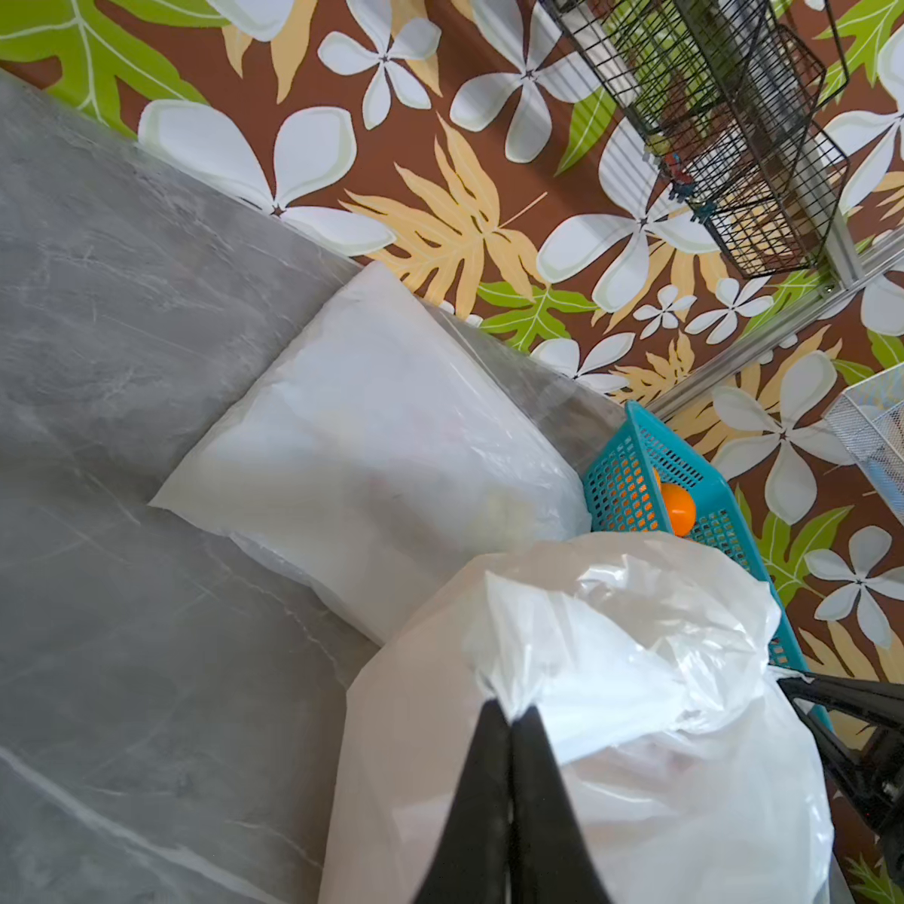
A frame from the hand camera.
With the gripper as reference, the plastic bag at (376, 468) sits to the left.
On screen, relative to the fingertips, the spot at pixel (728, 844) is lower.
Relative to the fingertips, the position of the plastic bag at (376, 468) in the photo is higher.
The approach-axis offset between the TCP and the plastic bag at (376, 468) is 27.5 cm.
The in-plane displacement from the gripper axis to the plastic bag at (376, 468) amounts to 9.9 cm to the left and 10.0 cm down.
